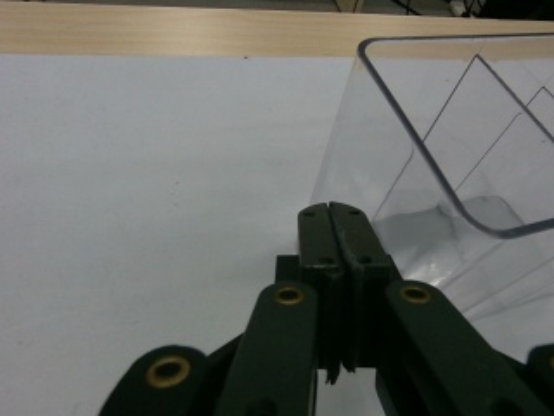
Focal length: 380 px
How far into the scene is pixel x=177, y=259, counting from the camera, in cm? 16.4 cm
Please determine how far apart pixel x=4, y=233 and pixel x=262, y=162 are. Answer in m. 0.118 m
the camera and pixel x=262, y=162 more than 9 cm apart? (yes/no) yes
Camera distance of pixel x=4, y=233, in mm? 161 mm
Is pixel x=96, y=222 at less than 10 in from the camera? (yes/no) yes
